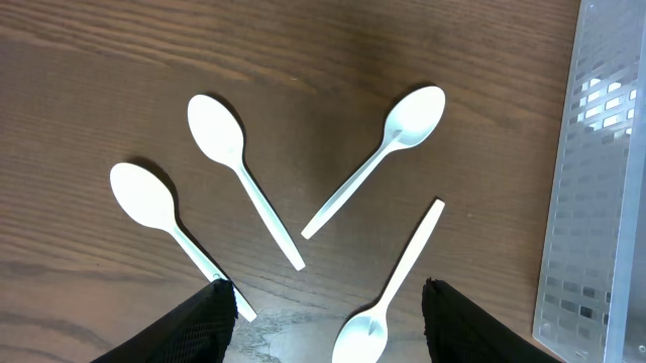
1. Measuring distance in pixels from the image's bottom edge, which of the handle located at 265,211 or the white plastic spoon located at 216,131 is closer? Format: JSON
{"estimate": "the handle"}
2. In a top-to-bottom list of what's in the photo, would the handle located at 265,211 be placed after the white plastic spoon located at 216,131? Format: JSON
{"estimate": "yes"}
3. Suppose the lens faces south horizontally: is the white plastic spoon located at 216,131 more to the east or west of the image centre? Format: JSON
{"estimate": "east"}
